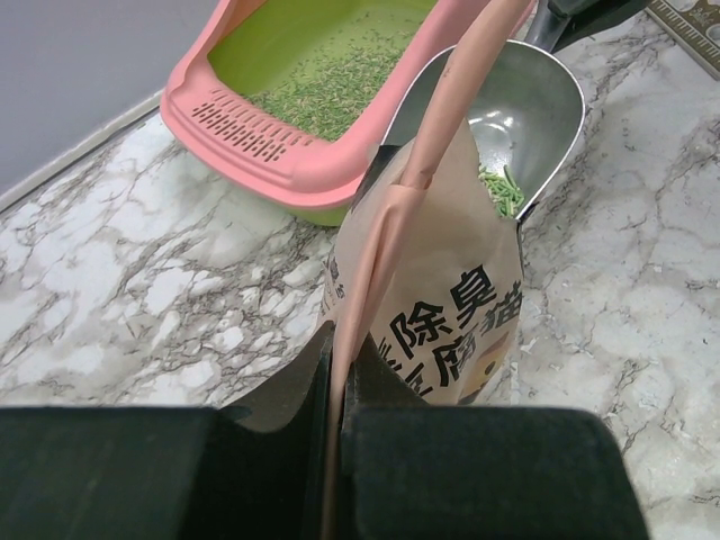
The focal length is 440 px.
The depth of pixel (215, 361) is 40.6 centimetres.
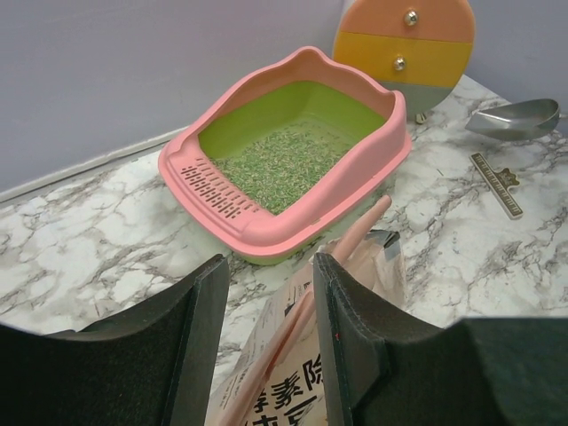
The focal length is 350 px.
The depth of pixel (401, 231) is 55.0 centimetres.
